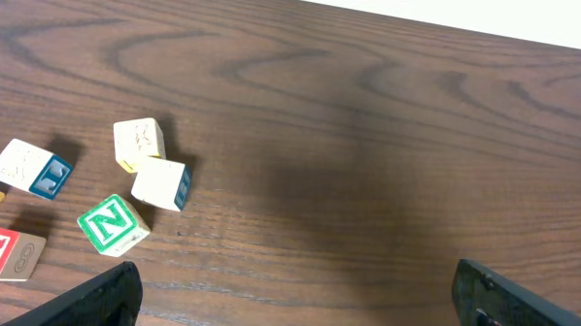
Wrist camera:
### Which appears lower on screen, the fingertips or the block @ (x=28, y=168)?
The fingertips are lower in the picture.

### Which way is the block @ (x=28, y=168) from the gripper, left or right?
Left, as far as I can tell.

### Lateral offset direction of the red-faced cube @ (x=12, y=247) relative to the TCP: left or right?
Hmm, left.

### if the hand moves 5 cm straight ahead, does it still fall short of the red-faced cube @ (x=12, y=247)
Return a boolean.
True

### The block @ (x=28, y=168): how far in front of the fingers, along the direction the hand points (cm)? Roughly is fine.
Roughly 12 cm ahead of the tips.

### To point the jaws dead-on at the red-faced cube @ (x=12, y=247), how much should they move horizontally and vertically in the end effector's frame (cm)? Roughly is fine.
You'd move 18 cm left and 5 cm down.

